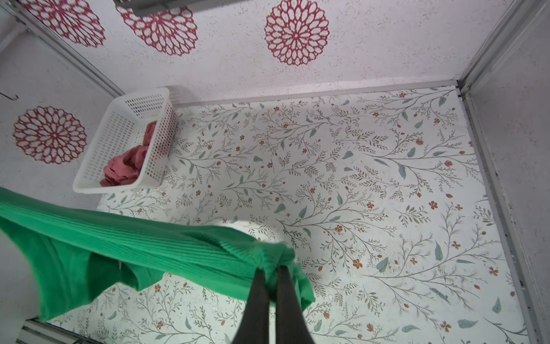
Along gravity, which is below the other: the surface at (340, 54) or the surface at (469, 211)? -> the surface at (469, 211)
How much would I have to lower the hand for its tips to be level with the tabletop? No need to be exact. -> ~39 cm
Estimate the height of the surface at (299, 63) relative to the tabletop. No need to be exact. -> ~8 cm
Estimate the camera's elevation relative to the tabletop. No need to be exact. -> ~50 cm
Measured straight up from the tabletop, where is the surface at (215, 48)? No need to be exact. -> ~17 cm
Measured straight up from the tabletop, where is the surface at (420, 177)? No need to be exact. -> ~0 cm
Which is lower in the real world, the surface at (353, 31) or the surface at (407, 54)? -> the surface at (407, 54)
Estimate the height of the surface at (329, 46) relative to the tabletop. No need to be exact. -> ~12 cm
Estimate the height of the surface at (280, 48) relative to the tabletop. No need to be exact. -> ~14 cm
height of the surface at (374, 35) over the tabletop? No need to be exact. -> ~13 cm
